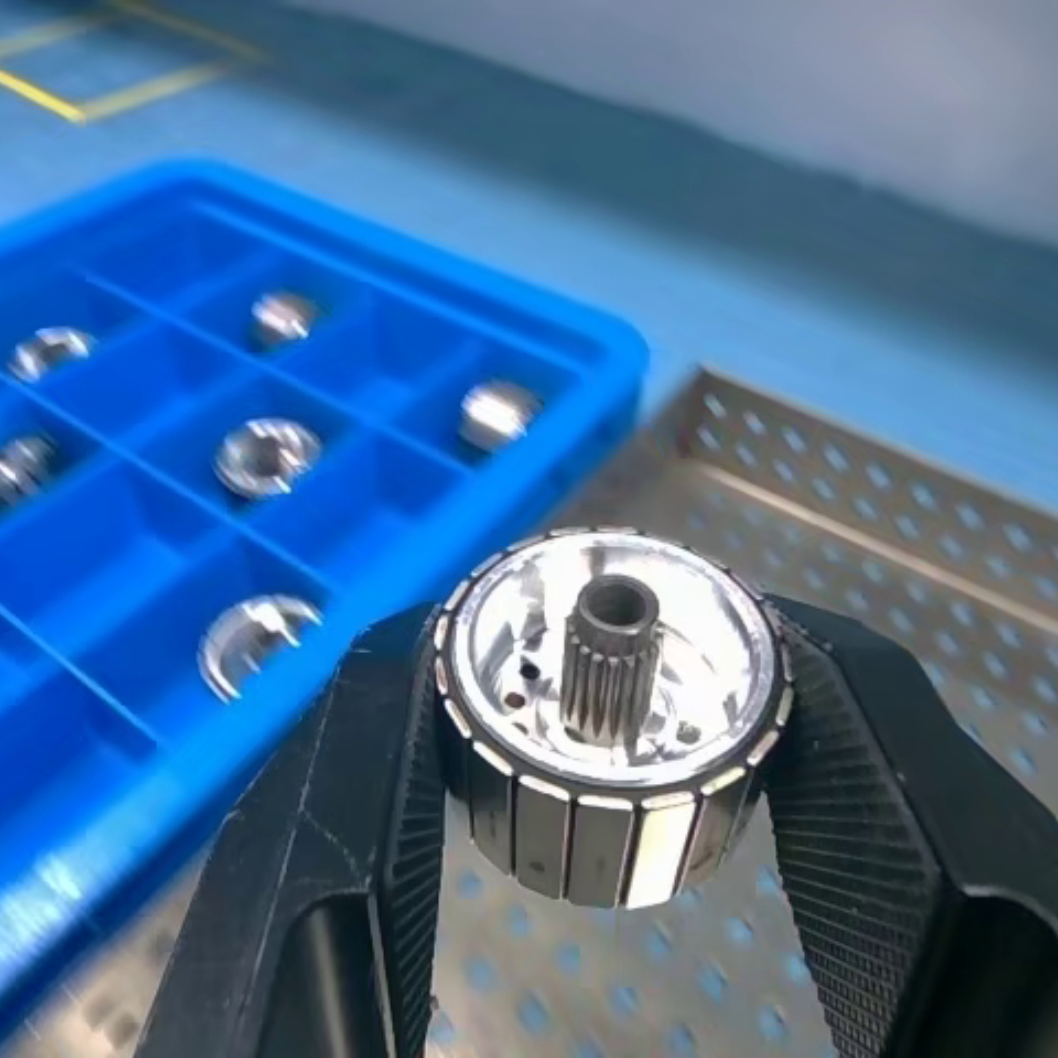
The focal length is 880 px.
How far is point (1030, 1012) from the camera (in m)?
0.055
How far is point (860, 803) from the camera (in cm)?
6.6
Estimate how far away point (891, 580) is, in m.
0.298
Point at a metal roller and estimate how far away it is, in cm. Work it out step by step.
Pixel: (607, 730)
Edges: (603, 529), (625, 905)
Size in pixels = √((625 - 603)² + (905 - 529)²) = 377 px
Real size ≈ 3.7 cm
Distance = focal length × real size / size in pixels = 880 × 3.7 / 377 = 8.6 cm
